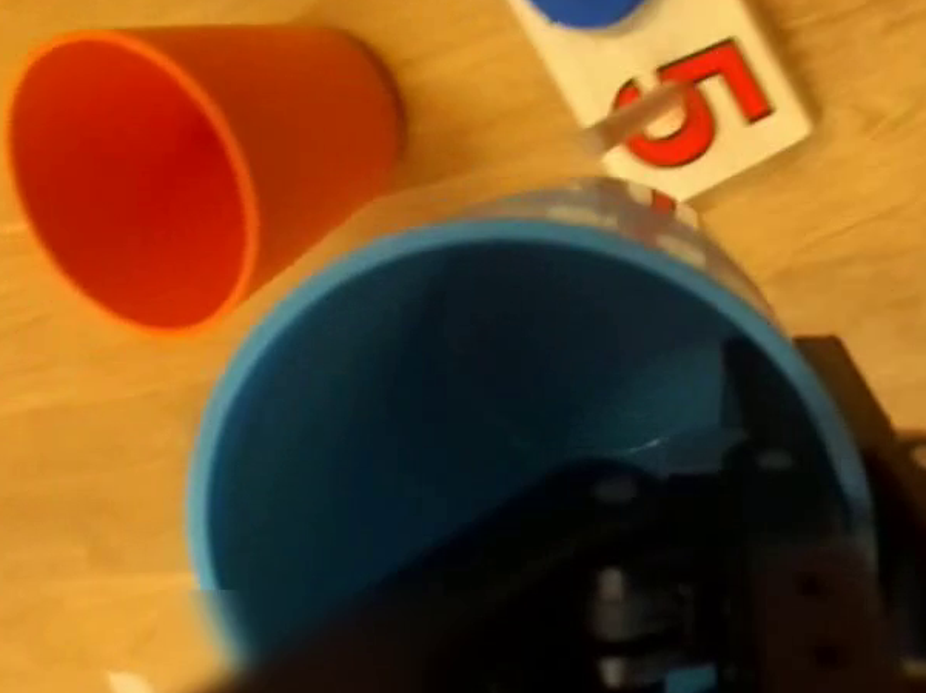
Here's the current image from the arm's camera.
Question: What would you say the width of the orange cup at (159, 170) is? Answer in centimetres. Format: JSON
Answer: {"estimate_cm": 9.5}

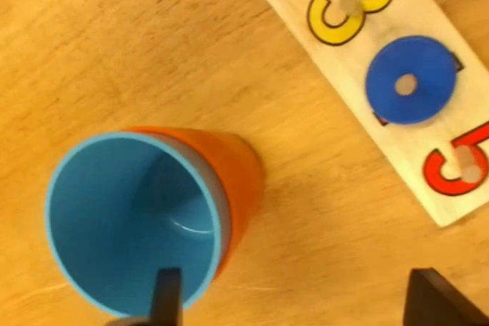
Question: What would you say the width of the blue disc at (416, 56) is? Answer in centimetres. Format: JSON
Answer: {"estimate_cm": 3.7}

